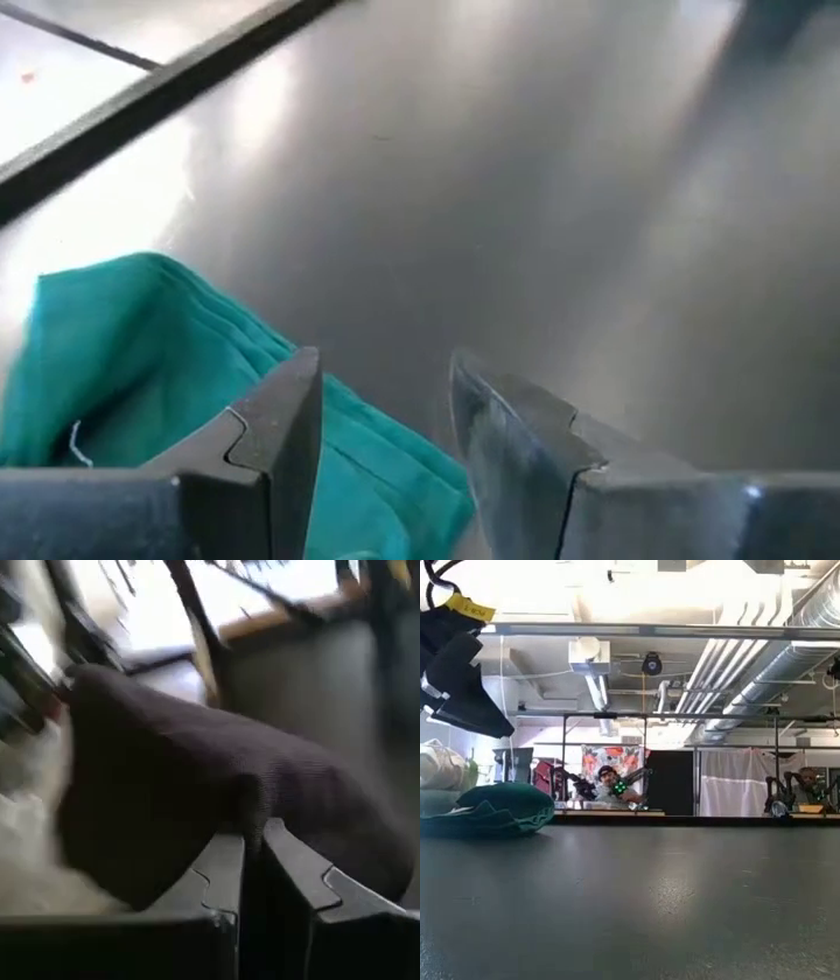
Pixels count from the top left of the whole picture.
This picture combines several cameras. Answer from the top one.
The distance separating the dark teal-green towel seen at (141, 366) from the fingertips is 16 centimetres.
